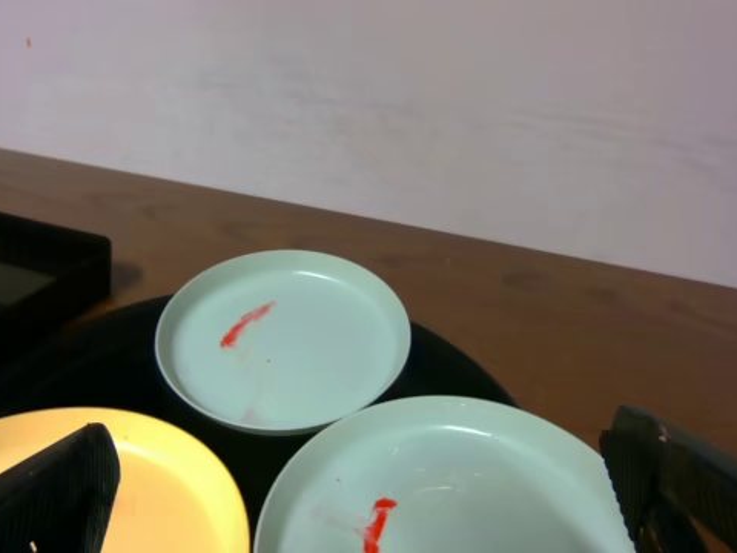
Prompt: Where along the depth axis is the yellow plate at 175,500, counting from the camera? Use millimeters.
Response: 260

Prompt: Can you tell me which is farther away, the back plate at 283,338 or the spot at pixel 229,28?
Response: spot at pixel 229,28

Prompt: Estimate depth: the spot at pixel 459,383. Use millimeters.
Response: 359

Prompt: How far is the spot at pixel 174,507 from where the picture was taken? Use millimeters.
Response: 257

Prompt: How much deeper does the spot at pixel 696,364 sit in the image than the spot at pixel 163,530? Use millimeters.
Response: 185

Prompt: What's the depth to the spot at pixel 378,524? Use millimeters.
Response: 263

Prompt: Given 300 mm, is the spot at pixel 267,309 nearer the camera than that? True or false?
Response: False

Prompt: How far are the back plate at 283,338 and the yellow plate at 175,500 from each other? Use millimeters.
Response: 144

